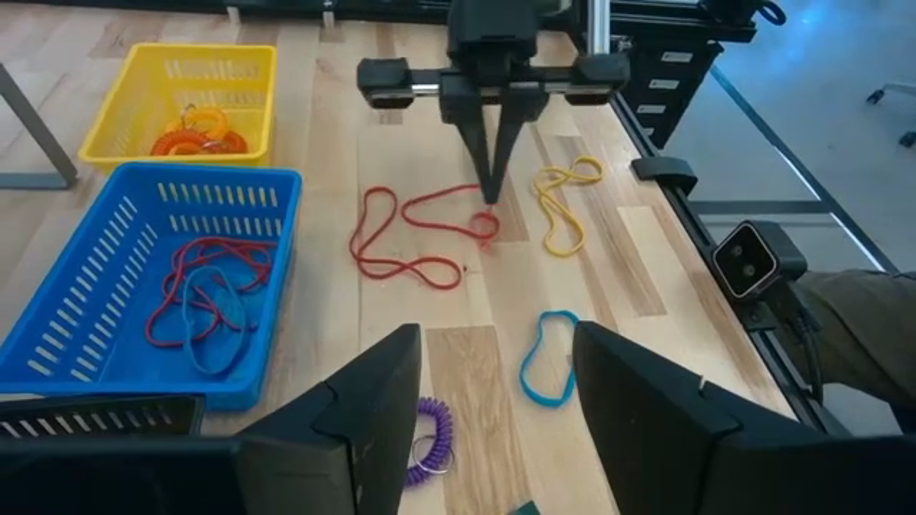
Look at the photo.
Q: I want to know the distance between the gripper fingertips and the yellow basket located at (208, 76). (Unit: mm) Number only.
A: 411
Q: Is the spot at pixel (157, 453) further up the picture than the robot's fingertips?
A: no
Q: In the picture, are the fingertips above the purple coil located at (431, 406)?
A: yes
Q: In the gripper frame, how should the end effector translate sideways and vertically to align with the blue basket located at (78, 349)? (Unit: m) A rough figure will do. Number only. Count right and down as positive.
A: -0.22, 0.07
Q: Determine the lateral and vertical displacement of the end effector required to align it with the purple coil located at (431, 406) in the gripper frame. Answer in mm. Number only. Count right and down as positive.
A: -28, 115
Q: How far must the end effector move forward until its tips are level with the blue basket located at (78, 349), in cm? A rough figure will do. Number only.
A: 12
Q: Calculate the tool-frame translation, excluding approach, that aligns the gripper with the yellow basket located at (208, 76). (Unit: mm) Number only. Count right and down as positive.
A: -231, -71
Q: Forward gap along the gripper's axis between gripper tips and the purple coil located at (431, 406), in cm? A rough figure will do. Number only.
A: 13
